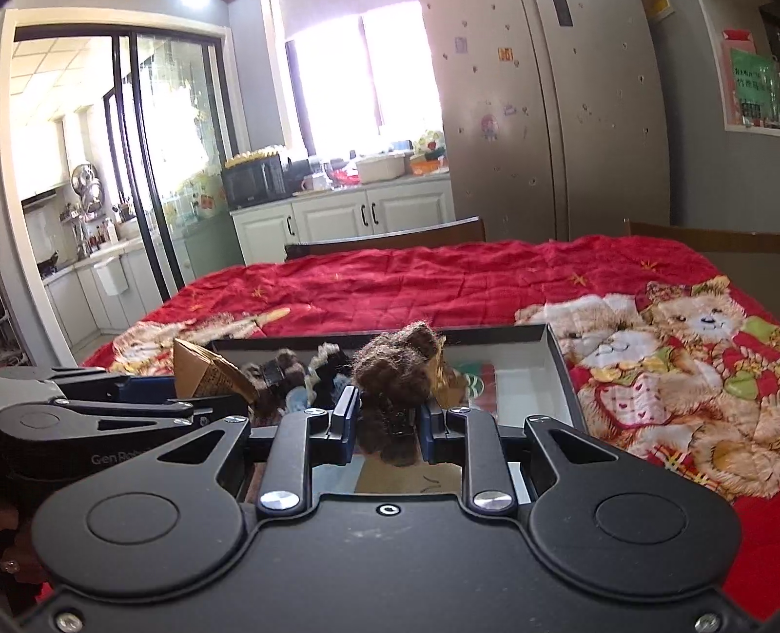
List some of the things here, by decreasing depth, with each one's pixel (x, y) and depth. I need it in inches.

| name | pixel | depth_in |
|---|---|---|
| white cabinet | [118, 321] | 104.8 |
| white cabinet | [85, 276] | 102.6 |
| white cabinet | [131, 304] | 97.3 |
| white cabinet | [138, 266] | 88.6 |
| white cabinet | [263, 232] | 81.8 |
| white mug | [320, 181] | 77.6 |
| black microwave | [259, 181] | 77.4 |
| white cabinet | [339, 216] | 75.1 |
| orange basket | [419, 168] | 72.3 |
| white cabinet | [405, 207] | 70.4 |
| wooden chair | [472, 230] | 27.8 |
| black shallow box | [527, 363] | 10.7 |
| brown cardboard piece | [376, 476] | 8.0 |
| brown cardboard piece | [199, 372] | 7.2 |

